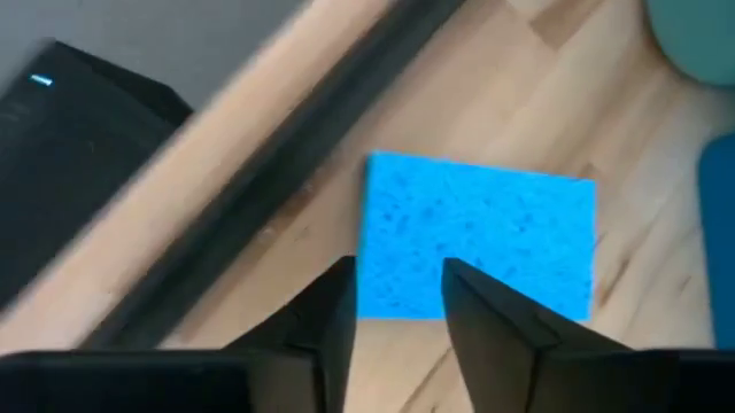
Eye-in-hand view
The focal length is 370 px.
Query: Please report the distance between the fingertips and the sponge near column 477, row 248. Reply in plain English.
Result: The distance from the fingertips to the sponge near column 477, row 248 is 4.4 cm.
